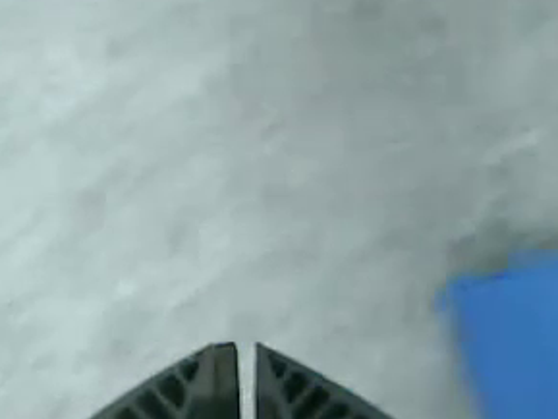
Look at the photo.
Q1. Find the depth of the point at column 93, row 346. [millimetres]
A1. Judging by eye, the point at column 93, row 346 is 260 mm from the camera.

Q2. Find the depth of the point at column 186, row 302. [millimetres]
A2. Judging by eye, the point at column 186, row 302 is 257 mm from the camera.

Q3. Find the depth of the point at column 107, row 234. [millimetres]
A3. Judging by eye, the point at column 107, row 234 is 262 mm from the camera.

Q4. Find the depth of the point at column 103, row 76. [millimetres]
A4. Judging by eye, the point at column 103, row 76 is 266 mm from the camera.

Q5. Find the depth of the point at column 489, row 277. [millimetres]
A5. Judging by eye, the point at column 489, row 277 is 242 mm from the camera.

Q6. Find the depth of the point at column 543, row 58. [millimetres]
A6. Judging by eye, the point at column 543, row 58 is 246 mm from the camera.

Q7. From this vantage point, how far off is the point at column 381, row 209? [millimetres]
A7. From the viewpoint of this photo, the point at column 381, row 209 is 250 mm away.

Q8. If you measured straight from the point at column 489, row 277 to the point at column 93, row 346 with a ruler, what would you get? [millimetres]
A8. From the point at column 489, row 277 to the point at column 93, row 346 it is 118 mm.

